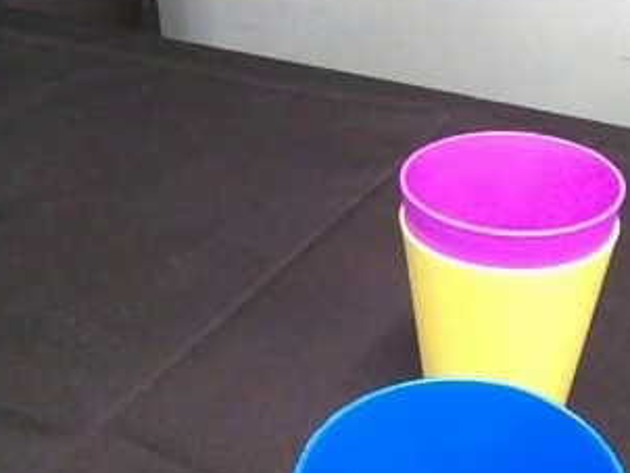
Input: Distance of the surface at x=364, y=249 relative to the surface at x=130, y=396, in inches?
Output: Close to 5.1in.
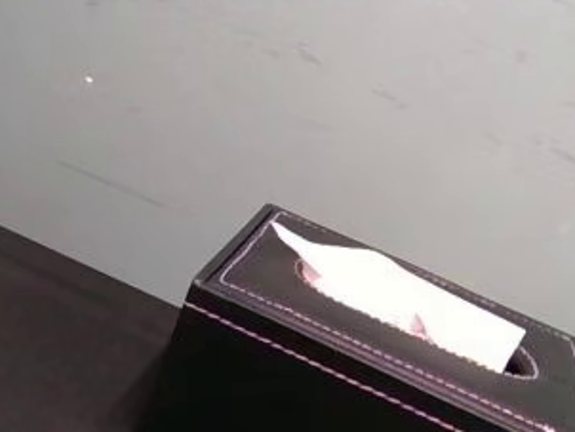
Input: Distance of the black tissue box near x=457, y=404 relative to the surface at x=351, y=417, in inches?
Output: Close to 1.6in.
